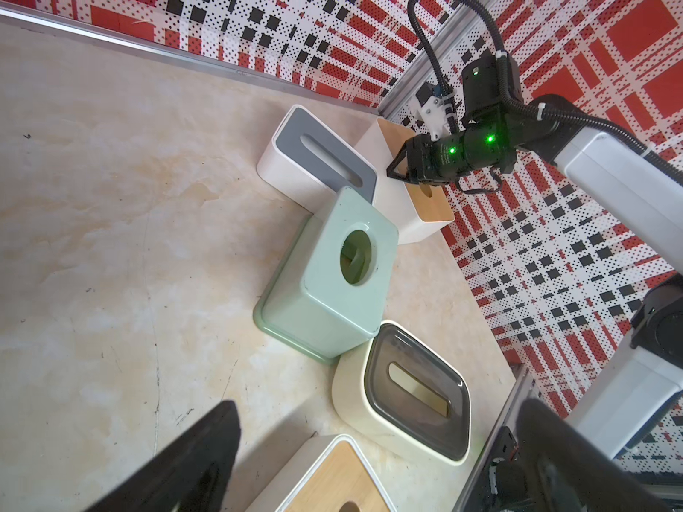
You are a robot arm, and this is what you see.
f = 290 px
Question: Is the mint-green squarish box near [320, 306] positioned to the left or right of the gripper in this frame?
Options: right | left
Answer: left

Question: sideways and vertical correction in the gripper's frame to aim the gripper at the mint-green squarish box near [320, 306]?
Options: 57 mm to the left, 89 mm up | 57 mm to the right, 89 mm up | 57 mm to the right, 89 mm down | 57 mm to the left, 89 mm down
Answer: 57 mm to the left, 89 mm down

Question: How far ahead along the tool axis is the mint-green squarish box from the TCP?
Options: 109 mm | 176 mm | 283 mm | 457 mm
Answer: 176 mm

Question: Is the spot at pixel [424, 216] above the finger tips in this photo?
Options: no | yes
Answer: yes

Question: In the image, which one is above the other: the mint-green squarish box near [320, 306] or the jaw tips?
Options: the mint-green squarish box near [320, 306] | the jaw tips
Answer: the mint-green squarish box near [320, 306]

